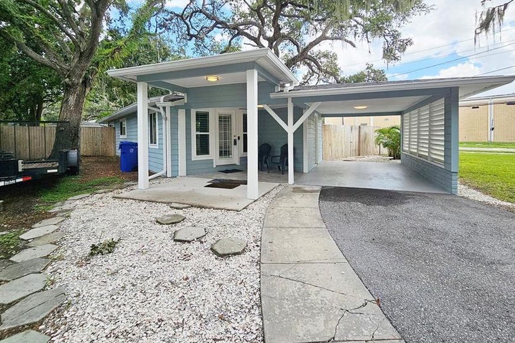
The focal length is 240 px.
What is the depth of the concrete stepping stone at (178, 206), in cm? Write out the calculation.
Edge pixels: (169, 205), (190, 207)
Actual size ≈ 36.9 cm
Size in the image = sqrt((190 - 169)^2 + (207 - 205)^2) = 21 px
Depth = focal length * actual size / size in the image = 240 * 36.9 / 21 = 421.7 cm
